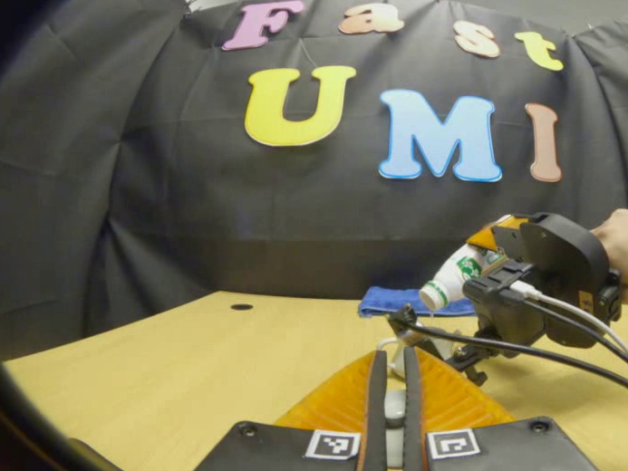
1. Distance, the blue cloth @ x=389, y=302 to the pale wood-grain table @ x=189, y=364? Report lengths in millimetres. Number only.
488
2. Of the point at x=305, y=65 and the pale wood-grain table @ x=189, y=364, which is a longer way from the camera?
point at x=305, y=65
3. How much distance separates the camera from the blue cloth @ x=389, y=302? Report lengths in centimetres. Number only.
67.7
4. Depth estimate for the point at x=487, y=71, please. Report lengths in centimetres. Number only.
71.7
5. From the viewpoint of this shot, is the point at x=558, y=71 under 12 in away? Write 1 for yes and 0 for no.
0
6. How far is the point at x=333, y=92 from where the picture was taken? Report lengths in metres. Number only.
0.785
